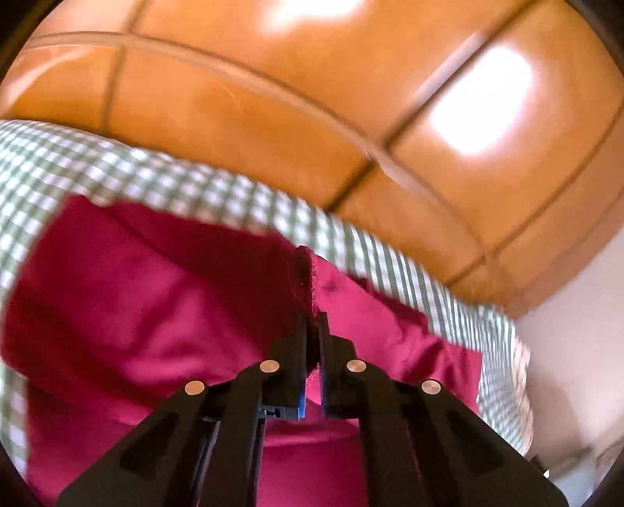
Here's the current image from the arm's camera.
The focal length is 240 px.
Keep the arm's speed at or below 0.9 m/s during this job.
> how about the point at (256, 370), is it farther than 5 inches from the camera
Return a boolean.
False
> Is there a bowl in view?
No, there isn't.
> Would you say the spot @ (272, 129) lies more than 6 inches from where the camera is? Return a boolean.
True
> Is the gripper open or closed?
The gripper is closed, with its fingertips together at the dark red fabric.
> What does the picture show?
A black two-fingered gripper is at a dark red piece of fabric lying on a green-and-white checked cloth, with shiny orange-brown panels behind it.
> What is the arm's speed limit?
0.9 m/s
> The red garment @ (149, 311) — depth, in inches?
5.6
